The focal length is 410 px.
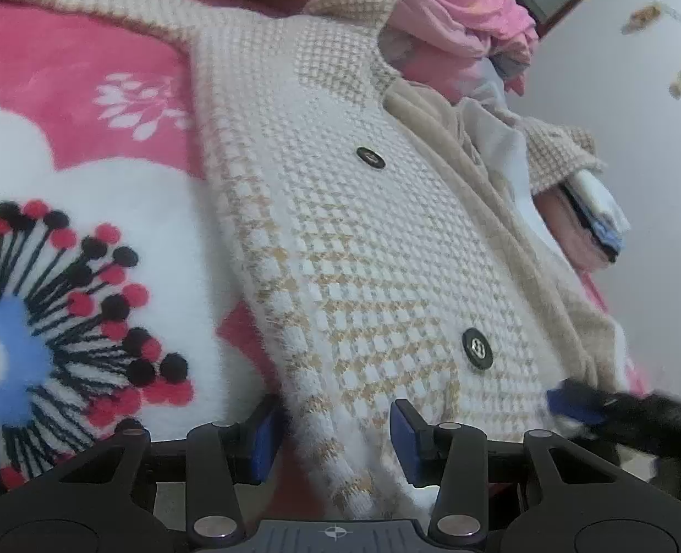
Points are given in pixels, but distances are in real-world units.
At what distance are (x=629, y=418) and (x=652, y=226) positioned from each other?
4.444 ft

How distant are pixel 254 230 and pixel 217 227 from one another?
0.021m

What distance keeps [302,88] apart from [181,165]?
204mm

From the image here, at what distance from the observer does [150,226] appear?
0.487ft

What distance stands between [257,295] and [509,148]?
461mm

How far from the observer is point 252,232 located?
16.0 cm

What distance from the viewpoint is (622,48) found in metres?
1.296

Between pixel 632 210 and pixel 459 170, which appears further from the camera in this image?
pixel 632 210

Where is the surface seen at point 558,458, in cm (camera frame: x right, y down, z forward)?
(5.0, 4.0, 7.7)

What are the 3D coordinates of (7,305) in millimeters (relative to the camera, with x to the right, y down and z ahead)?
(-102, 6, 95)

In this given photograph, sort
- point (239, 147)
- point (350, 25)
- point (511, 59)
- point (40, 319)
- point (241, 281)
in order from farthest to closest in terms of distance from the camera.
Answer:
point (511, 59) > point (350, 25) > point (239, 147) > point (241, 281) > point (40, 319)

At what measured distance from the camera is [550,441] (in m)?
0.082

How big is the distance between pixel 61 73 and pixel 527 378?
13.58 inches

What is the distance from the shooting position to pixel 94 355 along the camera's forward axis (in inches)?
4.27

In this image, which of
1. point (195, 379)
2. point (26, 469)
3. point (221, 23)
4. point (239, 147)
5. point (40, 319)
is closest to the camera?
point (26, 469)

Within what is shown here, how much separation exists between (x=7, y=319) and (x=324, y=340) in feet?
0.355

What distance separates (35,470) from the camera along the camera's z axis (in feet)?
0.270

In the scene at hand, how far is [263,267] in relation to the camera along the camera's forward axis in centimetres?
15.1

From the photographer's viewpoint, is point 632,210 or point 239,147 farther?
point 632,210

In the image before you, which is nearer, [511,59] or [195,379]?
[195,379]

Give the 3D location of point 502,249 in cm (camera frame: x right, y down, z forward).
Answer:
(15.3, -2.7, 36.9)

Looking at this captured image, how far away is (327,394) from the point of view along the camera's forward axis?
12.8 centimetres

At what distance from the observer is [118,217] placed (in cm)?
14.0
